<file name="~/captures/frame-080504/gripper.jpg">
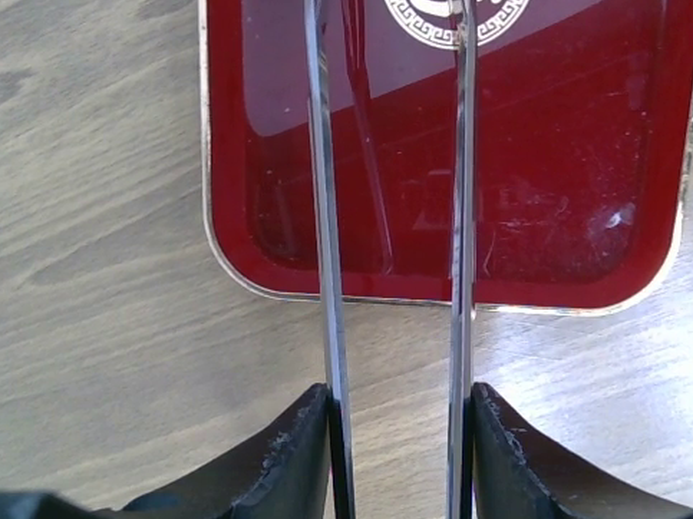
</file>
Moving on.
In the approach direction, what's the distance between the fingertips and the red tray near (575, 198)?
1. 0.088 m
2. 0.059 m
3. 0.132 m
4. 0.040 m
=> 1
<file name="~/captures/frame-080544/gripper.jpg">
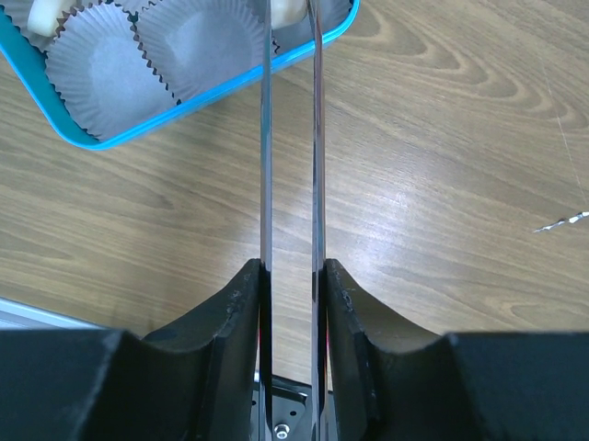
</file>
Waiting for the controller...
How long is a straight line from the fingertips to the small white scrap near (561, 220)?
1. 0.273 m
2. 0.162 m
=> 1
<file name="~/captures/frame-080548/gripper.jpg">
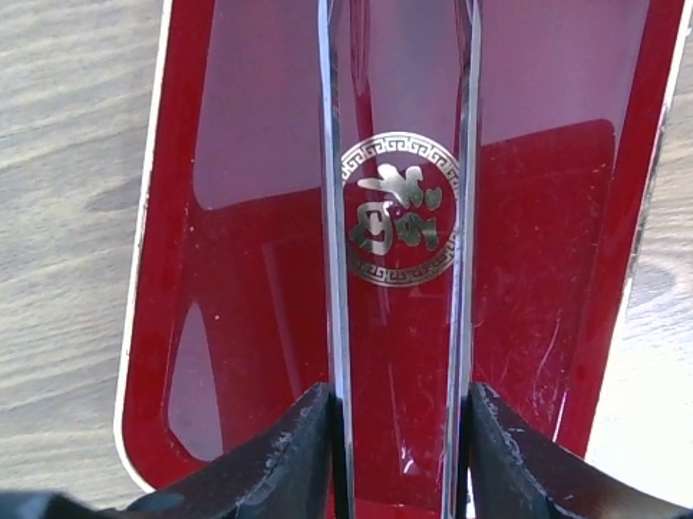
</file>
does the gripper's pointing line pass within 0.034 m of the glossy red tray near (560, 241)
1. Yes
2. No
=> 2
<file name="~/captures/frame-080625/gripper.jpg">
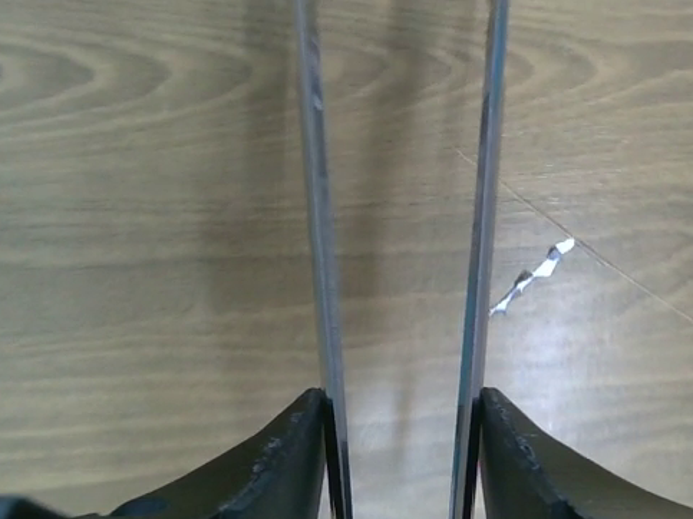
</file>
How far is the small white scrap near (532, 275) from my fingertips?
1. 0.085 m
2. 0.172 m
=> 1
